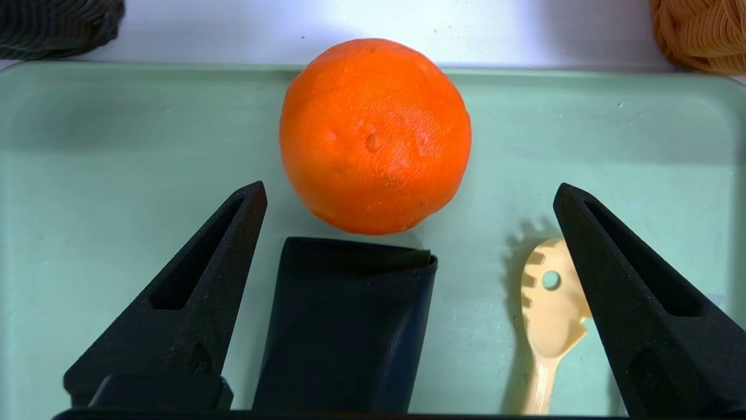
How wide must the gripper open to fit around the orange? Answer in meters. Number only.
0.063
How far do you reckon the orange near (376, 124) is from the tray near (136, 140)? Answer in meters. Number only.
0.144
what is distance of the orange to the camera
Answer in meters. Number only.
0.114
